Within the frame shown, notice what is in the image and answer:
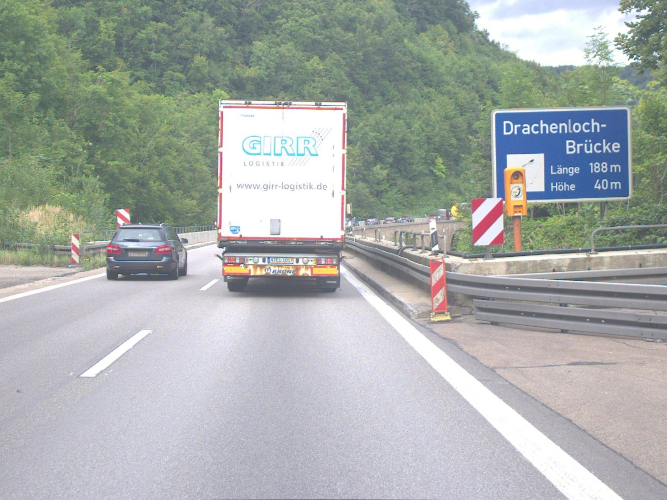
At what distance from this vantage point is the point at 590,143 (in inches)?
1209

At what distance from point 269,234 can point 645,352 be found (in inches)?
491

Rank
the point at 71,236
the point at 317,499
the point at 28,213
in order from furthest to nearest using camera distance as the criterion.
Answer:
the point at 28,213
the point at 71,236
the point at 317,499

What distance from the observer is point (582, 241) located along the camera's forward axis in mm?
27917

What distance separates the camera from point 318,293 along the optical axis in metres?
29.5

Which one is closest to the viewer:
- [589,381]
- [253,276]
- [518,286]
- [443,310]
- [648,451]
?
[648,451]

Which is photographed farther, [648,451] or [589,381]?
[589,381]

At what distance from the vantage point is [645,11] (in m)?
25.2

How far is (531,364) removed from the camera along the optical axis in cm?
1544

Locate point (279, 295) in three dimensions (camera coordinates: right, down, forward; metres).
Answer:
(-1.07, 0.89, 28.09)

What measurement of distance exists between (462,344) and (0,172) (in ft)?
168

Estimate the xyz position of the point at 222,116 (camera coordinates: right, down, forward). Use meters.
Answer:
(-2.13, -2.54, 27.39)

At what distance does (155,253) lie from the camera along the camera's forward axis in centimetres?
3537

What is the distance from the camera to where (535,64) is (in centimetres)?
4456

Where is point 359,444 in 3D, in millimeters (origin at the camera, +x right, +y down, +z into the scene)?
(179, 1325, 9781)

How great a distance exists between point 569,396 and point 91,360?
536cm

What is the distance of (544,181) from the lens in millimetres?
30689

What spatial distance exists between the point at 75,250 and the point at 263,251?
22508mm

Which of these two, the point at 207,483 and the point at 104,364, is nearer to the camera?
the point at 207,483

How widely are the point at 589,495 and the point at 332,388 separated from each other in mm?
5315

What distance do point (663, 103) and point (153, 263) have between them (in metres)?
14.0

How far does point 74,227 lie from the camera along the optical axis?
50.4 meters

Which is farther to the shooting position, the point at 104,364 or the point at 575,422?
the point at 104,364
